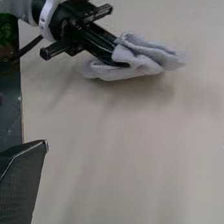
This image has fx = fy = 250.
depth of the socks at [140, 59] (centimeters): 30.6
greater camera distance (the spot at [84, 167], the spot at [89, 8]): spot at [89, 8]
depth of the spot at [85, 159] (centimeters): 28.0
relative depth the spot at [88, 120] wrt the spot at [159, 200] (centimeters): 10.5
the spot at [114, 104] distance to camera (centimeters): 33.5
the spot at [15, 211] distance to camera (centimeters): 7.1
